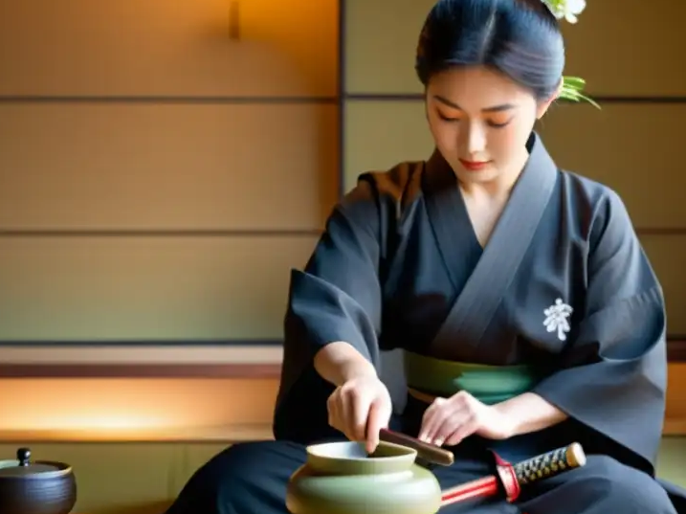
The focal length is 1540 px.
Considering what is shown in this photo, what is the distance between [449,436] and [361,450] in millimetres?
220

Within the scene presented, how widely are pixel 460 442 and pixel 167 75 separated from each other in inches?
92.8

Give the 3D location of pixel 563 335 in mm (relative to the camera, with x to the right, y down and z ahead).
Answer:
(469, 167, 3270)

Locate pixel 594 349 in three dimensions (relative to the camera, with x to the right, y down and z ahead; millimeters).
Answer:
(530, 195, 3225)

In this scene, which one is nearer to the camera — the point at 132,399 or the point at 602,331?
the point at 602,331

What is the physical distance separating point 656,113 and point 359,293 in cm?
229

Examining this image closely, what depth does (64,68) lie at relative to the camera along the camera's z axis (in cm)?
525

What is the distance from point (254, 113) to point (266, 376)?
2.95ft

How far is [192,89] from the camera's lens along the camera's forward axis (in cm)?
527

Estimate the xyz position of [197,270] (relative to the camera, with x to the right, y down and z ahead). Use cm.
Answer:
(-50, 5, 530)

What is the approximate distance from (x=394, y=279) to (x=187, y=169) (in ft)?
6.83

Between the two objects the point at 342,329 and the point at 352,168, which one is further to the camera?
the point at 352,168

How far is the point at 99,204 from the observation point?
17.3 ft

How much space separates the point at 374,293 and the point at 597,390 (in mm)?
515

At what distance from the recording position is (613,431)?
126 inches

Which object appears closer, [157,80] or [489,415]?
[489,415]

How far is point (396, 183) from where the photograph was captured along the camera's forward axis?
3422mm

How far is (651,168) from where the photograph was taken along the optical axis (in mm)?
5226

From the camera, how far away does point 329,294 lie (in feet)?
10.5

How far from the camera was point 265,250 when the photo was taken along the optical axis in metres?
5.28

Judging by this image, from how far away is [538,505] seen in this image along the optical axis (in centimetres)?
312
